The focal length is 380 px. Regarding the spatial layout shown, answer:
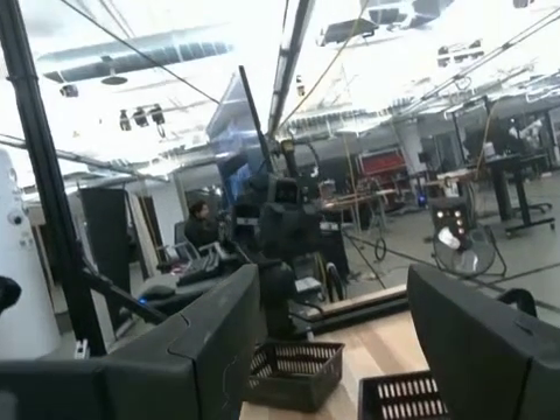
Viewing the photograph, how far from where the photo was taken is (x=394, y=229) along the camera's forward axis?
15.159 feet

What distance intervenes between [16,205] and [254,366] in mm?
4042

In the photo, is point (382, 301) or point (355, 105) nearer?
point (382, 301)

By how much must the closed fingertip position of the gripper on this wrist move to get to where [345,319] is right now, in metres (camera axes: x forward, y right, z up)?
(0.655, 0.119, -0.203)

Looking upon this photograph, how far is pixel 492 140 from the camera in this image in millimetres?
4609

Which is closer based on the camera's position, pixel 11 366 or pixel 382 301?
pixel 11 366

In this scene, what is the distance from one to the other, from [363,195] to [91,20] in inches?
138.21

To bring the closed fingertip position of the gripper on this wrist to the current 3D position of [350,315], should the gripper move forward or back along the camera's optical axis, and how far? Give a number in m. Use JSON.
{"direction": "forward", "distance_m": 0.659}

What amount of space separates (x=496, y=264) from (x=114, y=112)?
4.649m

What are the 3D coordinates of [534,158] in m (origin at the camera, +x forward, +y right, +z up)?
(4.518, 3.164, 0.644)

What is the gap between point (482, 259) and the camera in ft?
11.110

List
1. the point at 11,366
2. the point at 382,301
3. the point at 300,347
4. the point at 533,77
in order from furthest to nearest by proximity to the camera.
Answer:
1. the point at 533,77
2. the point at 382,301
3. the point at 300,347
4. the point at 11,366

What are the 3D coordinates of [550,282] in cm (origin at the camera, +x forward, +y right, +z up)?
(279.0, 208.2, -56.2)

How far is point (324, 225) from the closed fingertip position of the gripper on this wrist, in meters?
0.525

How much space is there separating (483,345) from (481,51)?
5.489 m

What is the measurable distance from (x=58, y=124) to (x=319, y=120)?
3.128m

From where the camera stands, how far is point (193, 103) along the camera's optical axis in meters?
4.900

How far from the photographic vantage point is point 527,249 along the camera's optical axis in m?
3.693

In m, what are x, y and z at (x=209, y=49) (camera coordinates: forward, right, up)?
(4.315, -0.790, 1.810)

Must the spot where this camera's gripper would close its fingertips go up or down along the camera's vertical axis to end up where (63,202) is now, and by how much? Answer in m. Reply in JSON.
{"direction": "up", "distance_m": 0.033}

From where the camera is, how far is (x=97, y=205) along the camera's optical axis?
3.599m

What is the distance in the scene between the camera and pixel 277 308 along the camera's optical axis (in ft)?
2.330

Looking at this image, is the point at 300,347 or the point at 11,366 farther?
the point at 300,347

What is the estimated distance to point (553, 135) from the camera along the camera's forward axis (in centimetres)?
449.4

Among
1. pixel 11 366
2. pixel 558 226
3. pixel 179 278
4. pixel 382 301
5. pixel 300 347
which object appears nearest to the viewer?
pixel 11 366

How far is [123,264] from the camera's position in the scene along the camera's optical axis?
371.2 centimetres

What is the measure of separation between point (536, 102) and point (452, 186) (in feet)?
4.832
